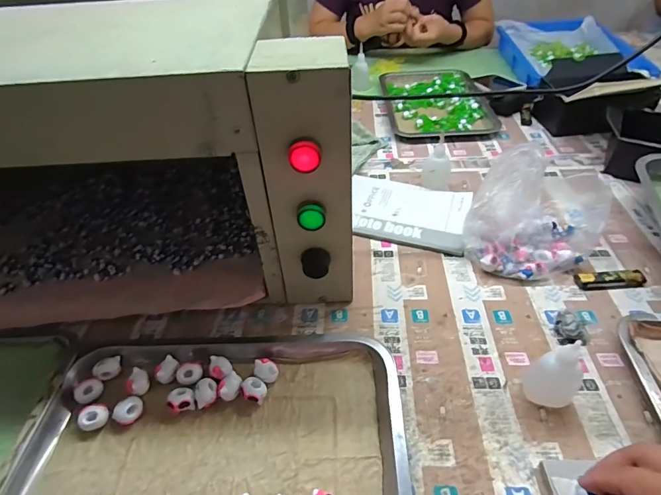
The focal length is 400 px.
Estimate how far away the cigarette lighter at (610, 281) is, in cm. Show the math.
Edge pixels: (574, 282), (645, 277)
True size ≈ 8.8 cm
Size in the image = √((645 − 574)² + (282 − 277)²) = 71 px
Distance = focal length × true size / size in the image = 400 × 8.8 / 71 = 49.6 cm
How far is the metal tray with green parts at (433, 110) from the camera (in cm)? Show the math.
Edge pixels: (386, 106), (488, 101)
True size ≈ 22.3 cm
Size in the image = √((488 − 386)² + (106 − 101)²) = 102 px
Distance = focal length × true size / size in the image = 400 × 22.3 / 102 = 87.5 cm
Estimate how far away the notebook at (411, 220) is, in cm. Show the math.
Edge pixels: (351, 206), (464, 222)
True size ≈ 17.4 cm
Size in the image = √((464 − 351)² + (222 − 206)²) = 114 px
Distance = focal length × true size / size in the image = 400 × 17.4 / 114 = 61.1 cm
